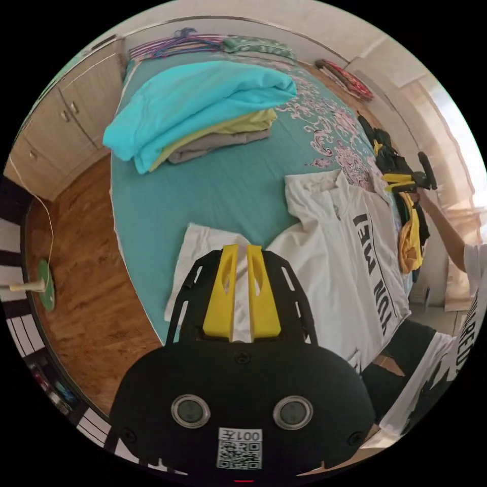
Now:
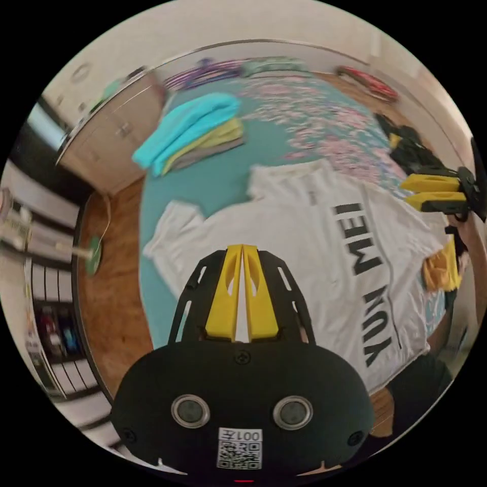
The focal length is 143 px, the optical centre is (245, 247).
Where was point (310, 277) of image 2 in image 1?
[350, 286]
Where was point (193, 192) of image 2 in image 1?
[220, 204]
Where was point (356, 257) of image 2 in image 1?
[368, 260]
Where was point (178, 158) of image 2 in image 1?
[185, 145]
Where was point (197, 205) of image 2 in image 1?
[234, 227]
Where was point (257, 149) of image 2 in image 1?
[285, 149]
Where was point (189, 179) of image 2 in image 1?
[204, 181]
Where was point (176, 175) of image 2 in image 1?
[176, 172]
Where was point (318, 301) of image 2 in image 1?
[355, 302]
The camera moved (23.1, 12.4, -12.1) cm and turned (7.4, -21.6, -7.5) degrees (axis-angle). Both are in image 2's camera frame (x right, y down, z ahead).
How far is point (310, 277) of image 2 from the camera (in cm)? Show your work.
In image 1: (350, 286)
Lens distortion: too large to triangulate
Depth: about 30.6 cm
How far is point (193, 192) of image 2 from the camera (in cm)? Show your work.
In image 1: (220, 204)
Lens distortion: too large to triangulate
Depth: about 41.2 cm
